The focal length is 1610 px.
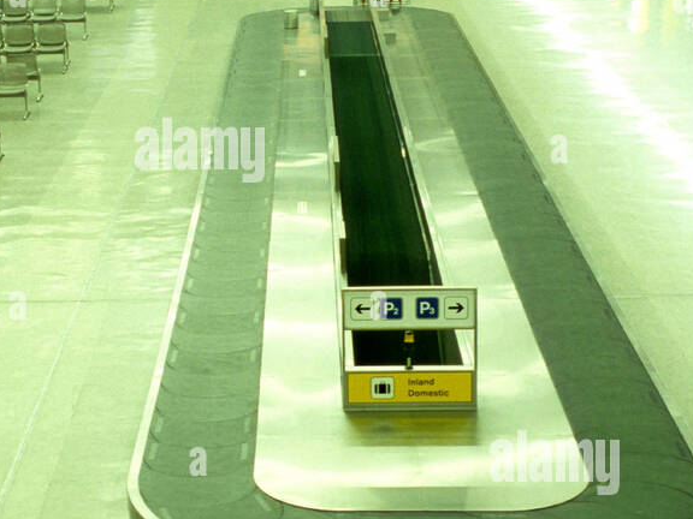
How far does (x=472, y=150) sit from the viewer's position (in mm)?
16485

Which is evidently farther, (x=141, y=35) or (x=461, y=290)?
(x=141, y=35)

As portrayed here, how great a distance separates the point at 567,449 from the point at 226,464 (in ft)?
6.35

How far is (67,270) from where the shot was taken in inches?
532

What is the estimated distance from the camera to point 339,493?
888 cm

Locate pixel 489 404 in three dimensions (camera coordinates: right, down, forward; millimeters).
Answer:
(862, 881, 9943)

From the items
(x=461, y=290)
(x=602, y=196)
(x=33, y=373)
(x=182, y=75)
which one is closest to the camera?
(x=461, y=290)

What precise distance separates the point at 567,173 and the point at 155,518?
8567 millimetres

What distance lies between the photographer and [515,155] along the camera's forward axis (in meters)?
16.2

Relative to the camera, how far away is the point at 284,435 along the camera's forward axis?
31.2ft

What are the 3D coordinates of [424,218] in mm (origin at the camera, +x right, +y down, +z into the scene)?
(698, -378, 14675)

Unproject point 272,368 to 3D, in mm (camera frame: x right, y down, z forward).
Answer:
(-483, 710, 10505)

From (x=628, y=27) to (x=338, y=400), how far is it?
50.9ft

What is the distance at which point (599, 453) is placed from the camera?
30.5 ft

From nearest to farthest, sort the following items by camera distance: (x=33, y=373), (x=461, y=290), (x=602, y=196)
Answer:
(x=461, y=290) < (x=33, y=373) < (x=602, y=196)

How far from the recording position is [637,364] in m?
10.7

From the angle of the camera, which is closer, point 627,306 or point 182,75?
point 627,306

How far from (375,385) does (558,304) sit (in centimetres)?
243

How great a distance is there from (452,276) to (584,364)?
177cm

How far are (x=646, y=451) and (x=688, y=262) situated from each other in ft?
14.5

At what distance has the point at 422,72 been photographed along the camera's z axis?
20.6 metres

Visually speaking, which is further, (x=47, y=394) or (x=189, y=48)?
(x=189, y=48)

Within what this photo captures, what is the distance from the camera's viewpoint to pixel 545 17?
2512 cm
